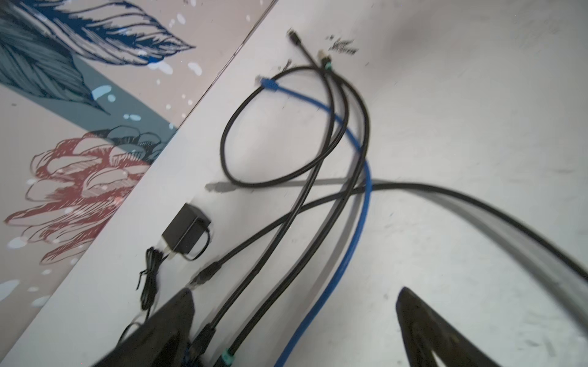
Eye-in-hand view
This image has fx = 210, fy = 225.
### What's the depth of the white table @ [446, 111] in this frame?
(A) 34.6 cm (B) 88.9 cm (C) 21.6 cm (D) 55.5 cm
(C)

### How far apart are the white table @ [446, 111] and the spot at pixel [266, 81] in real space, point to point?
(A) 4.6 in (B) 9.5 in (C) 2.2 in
(B)

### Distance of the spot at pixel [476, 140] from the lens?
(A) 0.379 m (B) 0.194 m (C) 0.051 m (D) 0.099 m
(B)

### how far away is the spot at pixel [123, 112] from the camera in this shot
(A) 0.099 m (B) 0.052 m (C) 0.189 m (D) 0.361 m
(D)

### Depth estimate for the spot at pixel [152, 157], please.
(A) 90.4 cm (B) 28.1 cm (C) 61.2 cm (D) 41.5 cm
(D)

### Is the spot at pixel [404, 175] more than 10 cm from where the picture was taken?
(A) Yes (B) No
(A)

